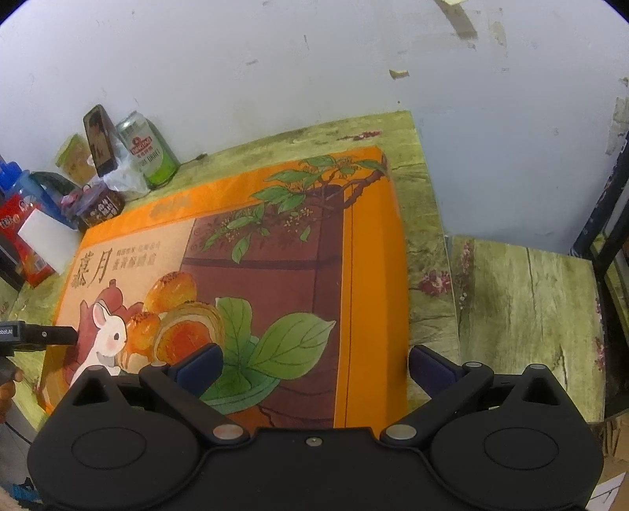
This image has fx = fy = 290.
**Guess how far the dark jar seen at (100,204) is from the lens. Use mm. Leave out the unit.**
485

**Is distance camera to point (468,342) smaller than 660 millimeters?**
Yep

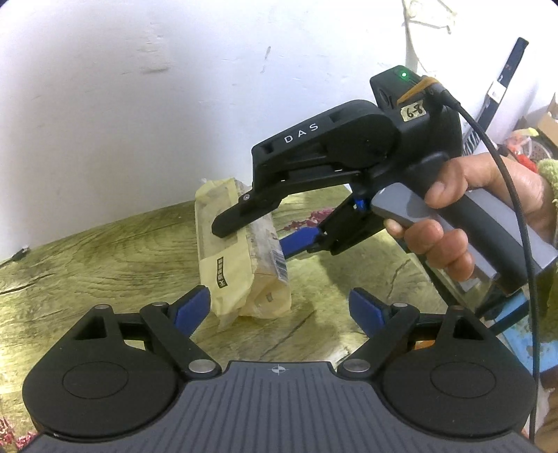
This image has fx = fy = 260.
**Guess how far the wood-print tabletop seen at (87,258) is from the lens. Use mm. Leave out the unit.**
199

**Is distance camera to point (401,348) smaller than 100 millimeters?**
Yep

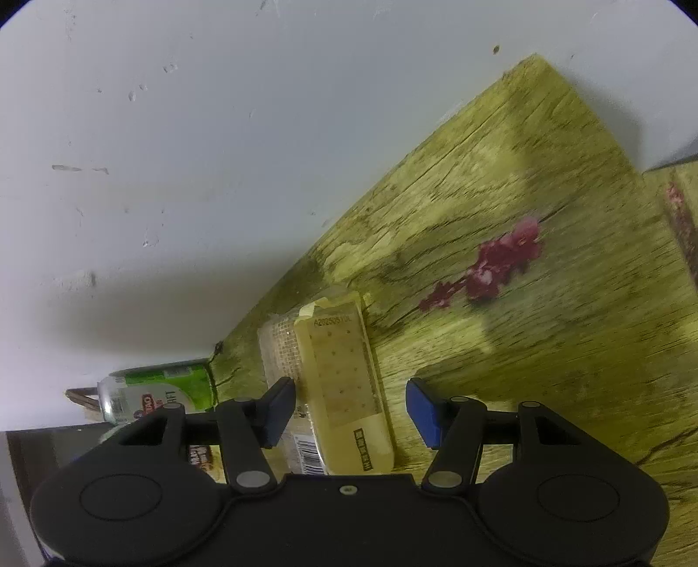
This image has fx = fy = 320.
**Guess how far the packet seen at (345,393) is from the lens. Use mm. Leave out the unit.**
144

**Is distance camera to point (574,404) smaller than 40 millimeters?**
Nope

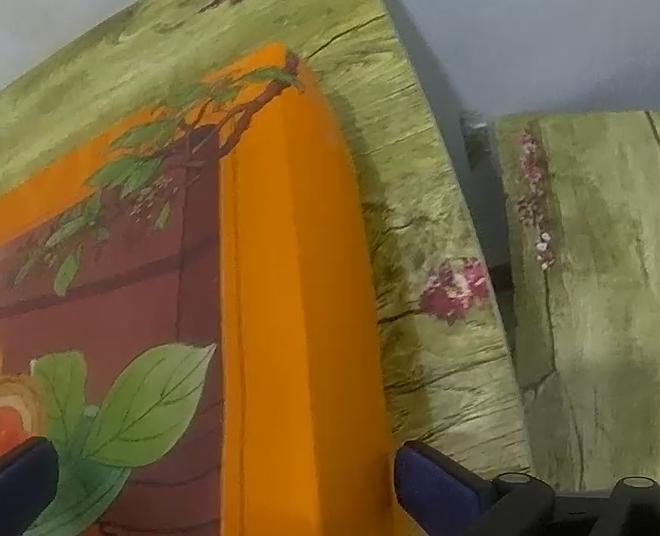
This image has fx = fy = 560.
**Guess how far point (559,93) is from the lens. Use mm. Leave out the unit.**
592

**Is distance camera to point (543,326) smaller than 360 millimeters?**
Nope

